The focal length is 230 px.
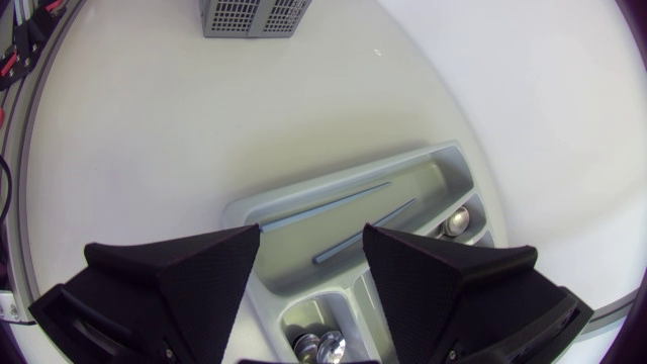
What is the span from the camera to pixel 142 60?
7.93 inches

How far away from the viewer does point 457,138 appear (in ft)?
1.514

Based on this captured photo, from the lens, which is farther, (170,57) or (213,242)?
(170,57)

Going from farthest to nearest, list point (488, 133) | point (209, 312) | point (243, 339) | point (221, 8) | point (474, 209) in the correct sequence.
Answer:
1. point (488, 133)
2. point (474, 209)
3. point (221, 8)
4. point (243, 339)
5. point (209, 312)

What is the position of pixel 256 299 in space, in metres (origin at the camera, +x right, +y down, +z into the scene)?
(-0.042, 0.093, 0.144)

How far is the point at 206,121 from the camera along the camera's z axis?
0.215 m

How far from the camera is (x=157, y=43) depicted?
21.9 centimetres

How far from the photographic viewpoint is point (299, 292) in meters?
0.157

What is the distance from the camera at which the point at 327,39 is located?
1.227ft

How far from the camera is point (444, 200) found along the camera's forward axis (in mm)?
308

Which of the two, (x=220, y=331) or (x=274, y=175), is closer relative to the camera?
(x=220, y=331)

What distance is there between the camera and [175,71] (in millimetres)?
218

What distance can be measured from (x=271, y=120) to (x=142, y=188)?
155 mm

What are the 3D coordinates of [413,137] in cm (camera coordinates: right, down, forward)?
(17.1, -5.7, 36.7)

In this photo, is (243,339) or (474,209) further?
(474,209)

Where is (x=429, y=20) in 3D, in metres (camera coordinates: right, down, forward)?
(0.364, -0.475, 0.548)

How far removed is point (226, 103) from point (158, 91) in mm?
84

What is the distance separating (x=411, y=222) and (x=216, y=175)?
22.9 centimetres

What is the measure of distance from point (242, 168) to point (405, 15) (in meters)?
0.755

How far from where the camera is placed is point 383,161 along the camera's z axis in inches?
9.10

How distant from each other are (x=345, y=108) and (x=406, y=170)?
0.412 ft

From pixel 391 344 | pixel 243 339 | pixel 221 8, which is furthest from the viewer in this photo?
pixel 221 8

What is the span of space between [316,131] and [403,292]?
0.224 metres
